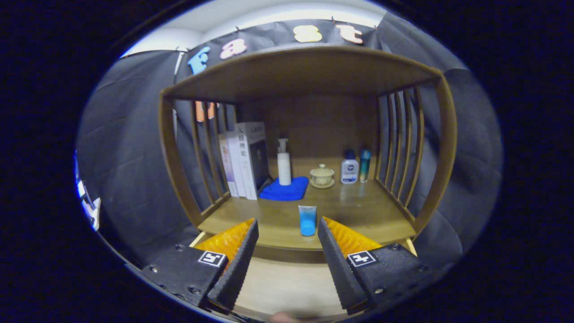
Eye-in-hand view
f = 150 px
In this picture, how far from the camera is the point at (278,229) (cm)? No need to be exact. Say it as you would aloud. -> thirty-one centimetres
In this picture, how far from the camera is the point at (254,128) (cm)? No need to be exact. Say it as you would aloud. -> forty-five centimetres
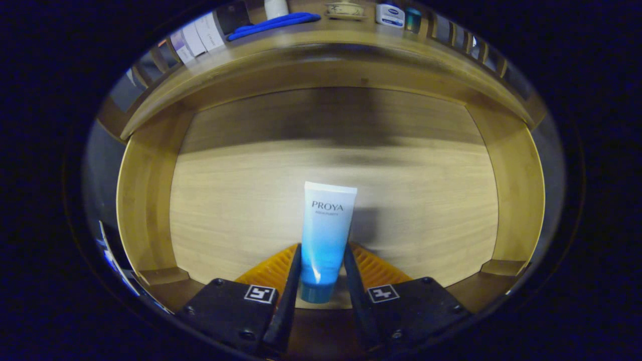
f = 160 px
In this picture, how far from the camera is the point at (375,88) (cm)? No need to be exact. Say it as you would aloud. -> eighteen centimetres
In this picture, how far from the camera is the point at (196,215) (cm)? No need to be exact. Say it as you would aloud. -> sixteen centimetres
